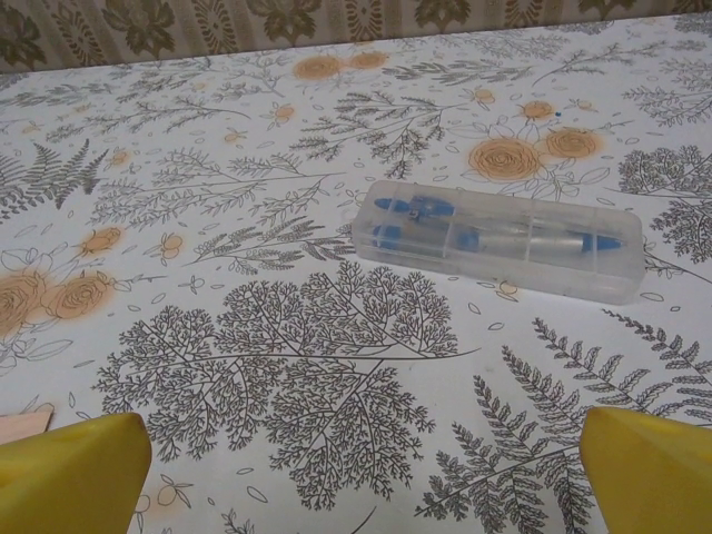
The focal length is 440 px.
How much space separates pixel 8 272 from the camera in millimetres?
237

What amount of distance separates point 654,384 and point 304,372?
0.441ft

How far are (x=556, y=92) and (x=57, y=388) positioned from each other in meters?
0.331

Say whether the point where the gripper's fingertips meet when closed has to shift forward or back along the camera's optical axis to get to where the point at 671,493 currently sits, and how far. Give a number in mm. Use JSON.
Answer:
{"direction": "back", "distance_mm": 25}

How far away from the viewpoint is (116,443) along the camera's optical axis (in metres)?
0.083

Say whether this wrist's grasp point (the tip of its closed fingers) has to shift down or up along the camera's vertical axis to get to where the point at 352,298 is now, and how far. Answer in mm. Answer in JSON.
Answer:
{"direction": "up", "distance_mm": 21}

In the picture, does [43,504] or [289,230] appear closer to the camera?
[43,504]

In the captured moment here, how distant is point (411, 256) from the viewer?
20.1 centimetres

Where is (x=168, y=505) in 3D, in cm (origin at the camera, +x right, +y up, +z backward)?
(-6.7, -8.4, -15.2)

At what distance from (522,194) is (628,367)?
10.4 cm

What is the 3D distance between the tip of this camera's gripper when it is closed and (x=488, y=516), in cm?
7.7

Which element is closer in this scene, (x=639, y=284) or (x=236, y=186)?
(x=639, y=284)

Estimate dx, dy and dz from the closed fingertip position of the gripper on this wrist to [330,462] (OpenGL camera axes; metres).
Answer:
(-0.011, -0.035, -0.062)

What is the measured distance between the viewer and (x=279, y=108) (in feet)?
1.037

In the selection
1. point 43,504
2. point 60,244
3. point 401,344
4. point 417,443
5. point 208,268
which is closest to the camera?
point 43,504

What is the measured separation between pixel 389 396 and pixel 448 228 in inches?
3.14

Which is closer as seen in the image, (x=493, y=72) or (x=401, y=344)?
(x=401, y=344)

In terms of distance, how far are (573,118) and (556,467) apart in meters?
0.214

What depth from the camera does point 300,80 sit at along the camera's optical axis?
0.339m

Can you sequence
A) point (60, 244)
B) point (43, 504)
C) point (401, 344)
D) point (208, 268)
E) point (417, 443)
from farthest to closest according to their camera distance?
1. point (60, 244)
2. point (208, 268)
3. point (401, 344)
4. point (417, 443)
5. point (43, 504)

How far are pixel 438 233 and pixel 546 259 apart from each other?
0.049 metres

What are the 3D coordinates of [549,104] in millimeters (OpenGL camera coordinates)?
(124, 106, -282)

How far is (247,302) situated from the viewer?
0.675 ft

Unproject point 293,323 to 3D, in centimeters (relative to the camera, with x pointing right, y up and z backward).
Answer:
(-3.0, -2.5, -19.5)

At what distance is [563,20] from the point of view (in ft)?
1.274

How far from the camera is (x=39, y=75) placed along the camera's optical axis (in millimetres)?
405

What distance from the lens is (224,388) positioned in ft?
0.586
